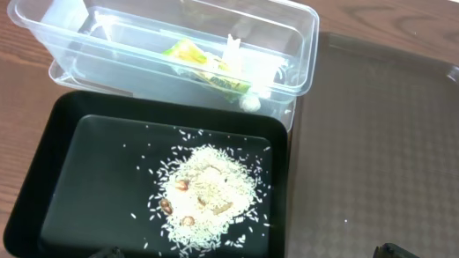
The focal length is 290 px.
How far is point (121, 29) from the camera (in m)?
0.424
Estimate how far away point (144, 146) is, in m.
0.356
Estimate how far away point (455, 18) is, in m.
0.544
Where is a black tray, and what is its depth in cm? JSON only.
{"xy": [111, 133], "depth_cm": 35.7}
